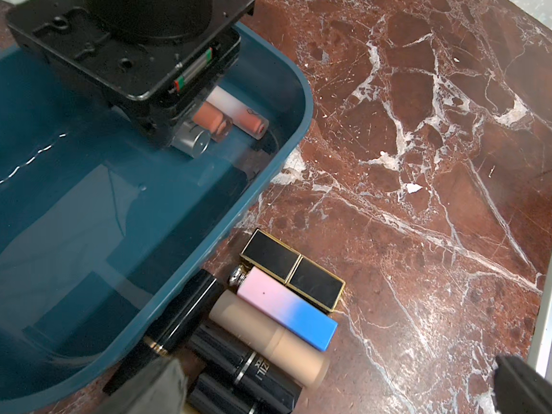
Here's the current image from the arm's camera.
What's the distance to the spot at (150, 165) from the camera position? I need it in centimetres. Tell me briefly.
The range from the camera to the spot at (150, 165) is 27.2 centimetres.
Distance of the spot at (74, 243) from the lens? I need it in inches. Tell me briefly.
The spot at (74, 243) lies at roughly 9.7 inches from the camera.
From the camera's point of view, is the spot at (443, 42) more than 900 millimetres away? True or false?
false
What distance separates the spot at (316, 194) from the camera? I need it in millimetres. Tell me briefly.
From the viewpoint of this photo, the spot at (316, 194) is 279 millimetres away.
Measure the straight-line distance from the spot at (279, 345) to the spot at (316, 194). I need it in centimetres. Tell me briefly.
A string stretched from the spot at (279, 345) to the spot at (316, 194) would measure 11.8 centimetres.
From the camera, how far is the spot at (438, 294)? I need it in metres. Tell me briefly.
The range from the camera to the spot at (438, 294) is 0.254 metres.
